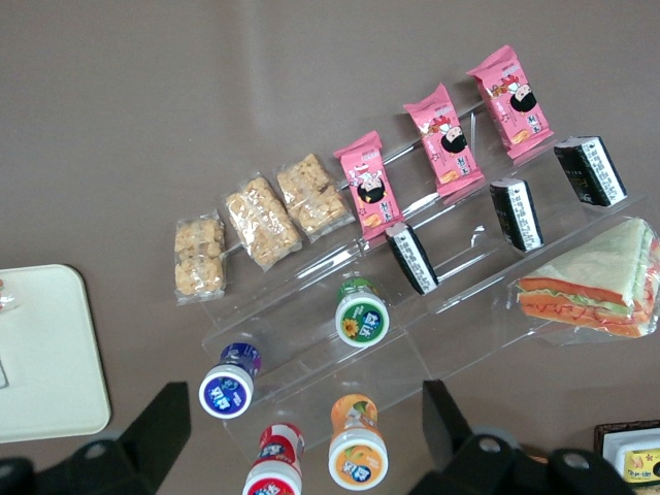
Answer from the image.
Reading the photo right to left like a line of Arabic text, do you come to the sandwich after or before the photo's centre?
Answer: before
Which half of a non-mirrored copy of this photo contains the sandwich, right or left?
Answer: right
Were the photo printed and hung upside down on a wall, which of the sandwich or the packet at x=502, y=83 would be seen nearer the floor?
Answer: the packet
